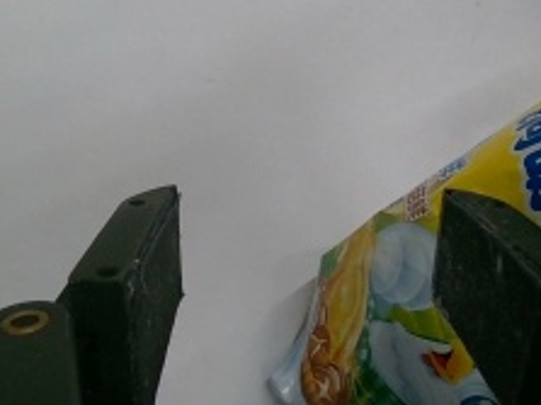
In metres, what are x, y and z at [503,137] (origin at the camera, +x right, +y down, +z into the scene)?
(0.066, -0.019, 0.152)

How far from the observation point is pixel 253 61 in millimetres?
277

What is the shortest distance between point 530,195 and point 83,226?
15.5 centimetres

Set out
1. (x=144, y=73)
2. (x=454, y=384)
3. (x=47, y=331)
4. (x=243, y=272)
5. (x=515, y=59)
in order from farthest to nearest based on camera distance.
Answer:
(x=515, y=59), (x=144, y=73), (x=243, y=272), (x=454, y=384), (x=47, y=331)

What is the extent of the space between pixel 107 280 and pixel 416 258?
104 millimetres

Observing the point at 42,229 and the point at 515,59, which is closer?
the point at 42,229

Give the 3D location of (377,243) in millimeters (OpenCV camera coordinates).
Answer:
(34, 13, 168)

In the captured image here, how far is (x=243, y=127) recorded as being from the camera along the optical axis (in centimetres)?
25.5

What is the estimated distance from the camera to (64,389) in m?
0.06

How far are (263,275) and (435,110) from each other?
159 millimetres

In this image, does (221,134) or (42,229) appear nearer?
(42,229)

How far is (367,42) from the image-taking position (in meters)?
0.32

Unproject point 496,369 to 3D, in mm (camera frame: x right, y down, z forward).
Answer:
(36, 26, 83)

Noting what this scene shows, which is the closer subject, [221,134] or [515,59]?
[221,134]

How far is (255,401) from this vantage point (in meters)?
0.20

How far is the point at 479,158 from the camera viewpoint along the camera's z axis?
151mm

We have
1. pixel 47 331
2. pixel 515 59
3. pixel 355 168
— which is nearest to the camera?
pixel 47 331

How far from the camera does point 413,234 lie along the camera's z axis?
156 millimetres

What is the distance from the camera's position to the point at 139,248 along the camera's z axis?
0.08 metres

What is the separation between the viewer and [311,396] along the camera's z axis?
0.18 m

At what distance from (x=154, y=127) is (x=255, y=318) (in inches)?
3.79

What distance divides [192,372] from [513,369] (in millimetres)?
139

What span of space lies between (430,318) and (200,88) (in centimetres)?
16.2
